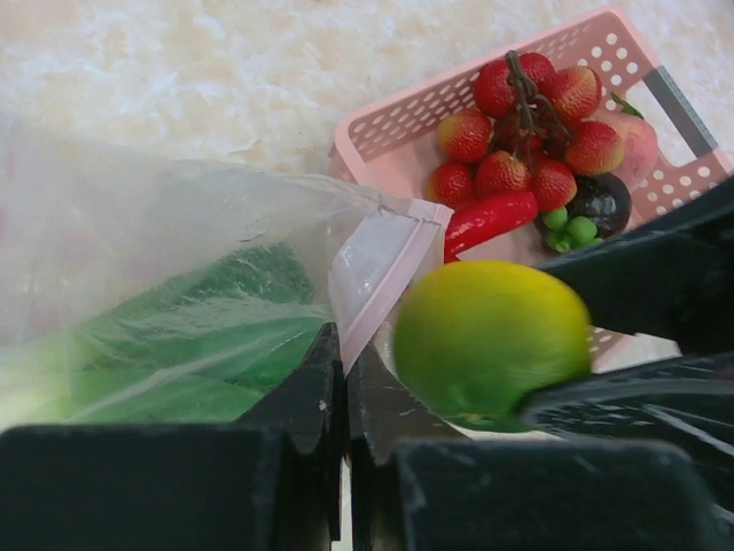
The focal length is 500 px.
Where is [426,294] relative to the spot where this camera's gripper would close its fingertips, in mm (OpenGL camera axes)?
(28, 13, -26)

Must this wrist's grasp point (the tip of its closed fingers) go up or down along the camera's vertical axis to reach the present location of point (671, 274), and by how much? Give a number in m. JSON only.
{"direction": "up", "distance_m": 0.020}

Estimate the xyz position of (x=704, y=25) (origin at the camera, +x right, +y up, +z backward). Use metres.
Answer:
(0.397, 0.293, -0.596)

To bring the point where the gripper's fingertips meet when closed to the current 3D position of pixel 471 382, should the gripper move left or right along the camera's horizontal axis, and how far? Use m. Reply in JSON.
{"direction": "right", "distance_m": 0.041}

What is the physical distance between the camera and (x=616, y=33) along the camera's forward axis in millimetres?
408

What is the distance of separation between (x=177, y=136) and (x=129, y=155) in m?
0.04

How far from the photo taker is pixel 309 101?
0.38m

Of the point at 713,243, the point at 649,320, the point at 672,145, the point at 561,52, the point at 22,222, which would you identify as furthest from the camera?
the point at 672,145

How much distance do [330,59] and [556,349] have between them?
325 millimetres

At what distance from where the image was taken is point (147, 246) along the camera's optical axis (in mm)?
317

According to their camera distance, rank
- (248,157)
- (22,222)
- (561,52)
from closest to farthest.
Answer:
(22,222)
(248,157)
(561,52)

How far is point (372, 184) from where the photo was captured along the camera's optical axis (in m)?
0.29

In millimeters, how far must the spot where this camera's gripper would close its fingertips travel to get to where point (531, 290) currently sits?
65

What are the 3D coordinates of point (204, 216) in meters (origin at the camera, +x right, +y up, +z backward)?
(-0.111, 0.040, -0.332)

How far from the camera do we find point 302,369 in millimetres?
107

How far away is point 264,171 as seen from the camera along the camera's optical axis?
0.34 meters

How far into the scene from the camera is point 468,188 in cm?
36.2

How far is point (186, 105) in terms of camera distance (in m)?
0.35

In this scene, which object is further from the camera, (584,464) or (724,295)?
(724,295)

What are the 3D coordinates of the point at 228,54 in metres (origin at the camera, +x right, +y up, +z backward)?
(-0.105, 0.167, -0.370)

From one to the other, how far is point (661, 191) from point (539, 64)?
7.09 inches

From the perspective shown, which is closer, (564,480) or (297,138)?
(564,480)

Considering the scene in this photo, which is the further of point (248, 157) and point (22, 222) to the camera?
point (248, 157)

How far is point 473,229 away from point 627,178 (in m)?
0.17

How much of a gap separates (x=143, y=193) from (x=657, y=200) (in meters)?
0.42

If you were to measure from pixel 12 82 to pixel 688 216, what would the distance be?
1.260ft

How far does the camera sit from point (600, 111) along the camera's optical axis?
40.2 centimetres
